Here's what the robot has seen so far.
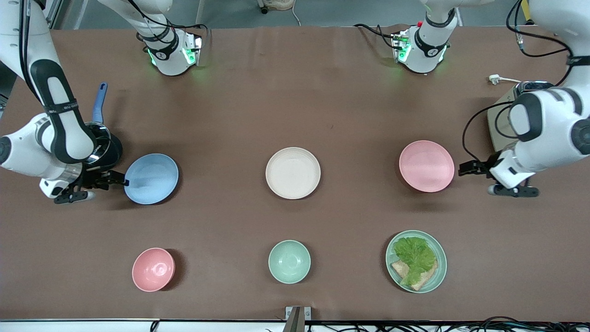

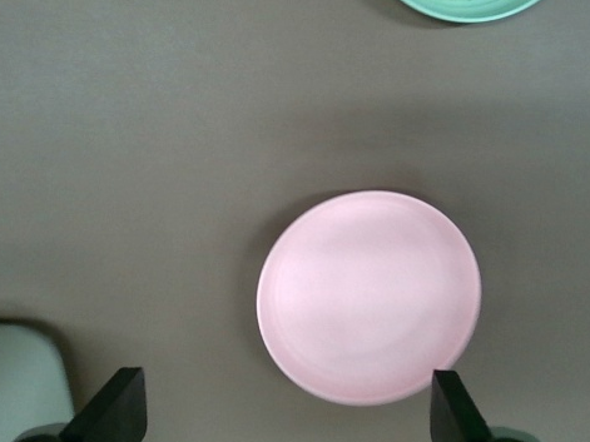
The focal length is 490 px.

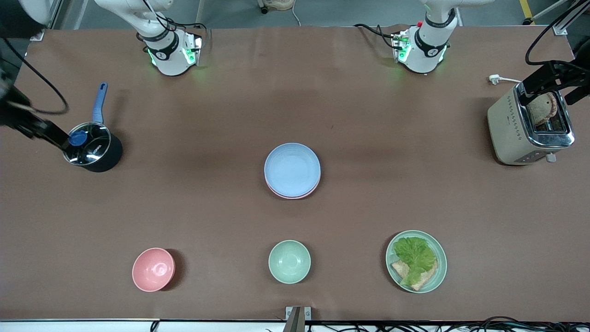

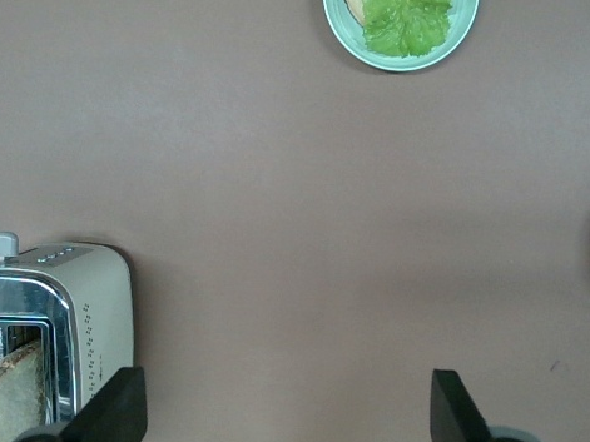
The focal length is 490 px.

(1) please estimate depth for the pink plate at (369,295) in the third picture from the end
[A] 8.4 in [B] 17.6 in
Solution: B
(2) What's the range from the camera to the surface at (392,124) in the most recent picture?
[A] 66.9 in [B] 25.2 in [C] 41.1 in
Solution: B
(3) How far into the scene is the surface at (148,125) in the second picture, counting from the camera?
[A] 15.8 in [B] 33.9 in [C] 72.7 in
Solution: A
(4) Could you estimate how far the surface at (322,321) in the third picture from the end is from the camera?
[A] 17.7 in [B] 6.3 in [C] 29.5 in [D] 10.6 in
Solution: A
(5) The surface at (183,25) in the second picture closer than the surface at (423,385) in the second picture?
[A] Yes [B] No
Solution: A
